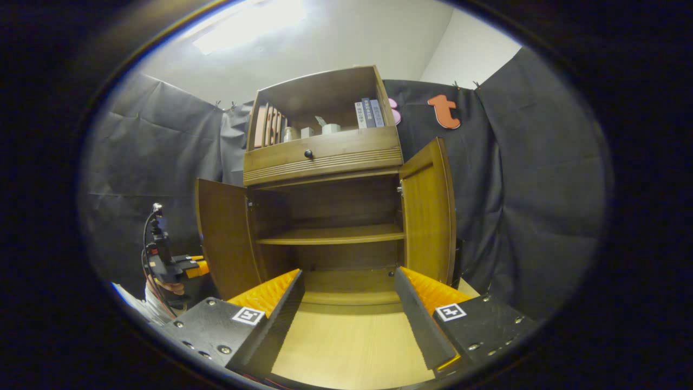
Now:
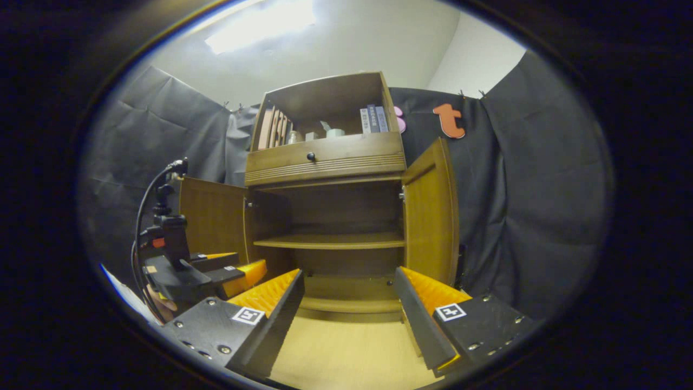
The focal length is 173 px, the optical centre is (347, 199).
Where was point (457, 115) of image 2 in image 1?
[452, 105]
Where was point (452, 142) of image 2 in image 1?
[448, 133]
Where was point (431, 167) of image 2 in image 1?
[428, 164]
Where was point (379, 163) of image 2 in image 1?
[376, 158]
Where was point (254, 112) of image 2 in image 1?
[247, 109]
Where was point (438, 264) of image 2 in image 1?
[437, 259]
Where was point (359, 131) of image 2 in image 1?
[355, 125]
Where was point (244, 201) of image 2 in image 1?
[246, 201]
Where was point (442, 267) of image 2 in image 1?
[440, 263]
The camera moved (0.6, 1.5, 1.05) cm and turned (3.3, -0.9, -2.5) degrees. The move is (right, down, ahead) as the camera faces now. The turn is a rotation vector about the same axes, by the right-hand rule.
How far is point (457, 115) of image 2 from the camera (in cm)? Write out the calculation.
In image 1: (452, 105)
Lens distortion: too large to triangulate
Depth by eye ≈ 85.1 cm
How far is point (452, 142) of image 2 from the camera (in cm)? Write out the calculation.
In image 1: (448, 133)
Lens distortion: too large to triangulate
Depth by eye ≈ 84.5 cm
